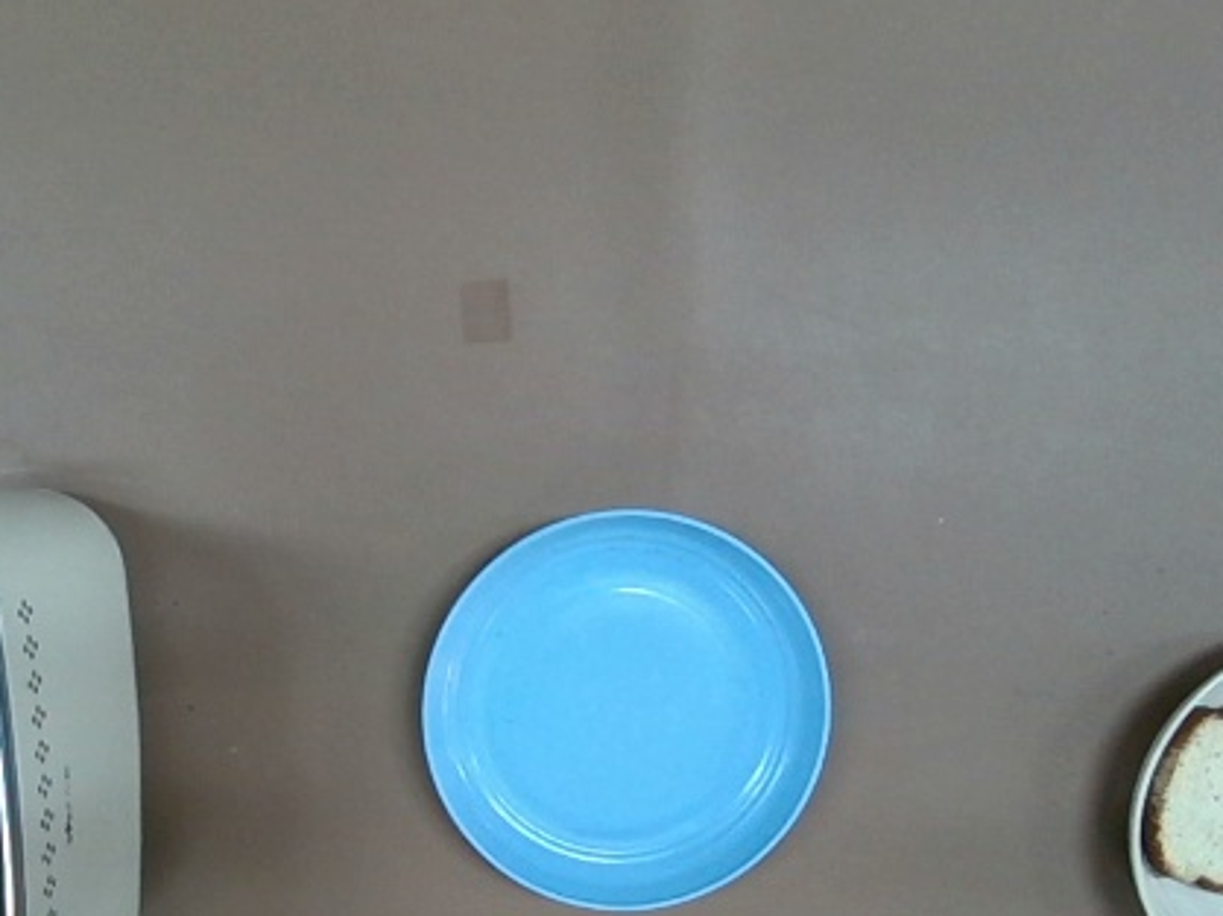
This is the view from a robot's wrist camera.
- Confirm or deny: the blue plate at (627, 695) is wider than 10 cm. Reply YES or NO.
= YES
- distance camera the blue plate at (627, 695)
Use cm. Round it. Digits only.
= 56
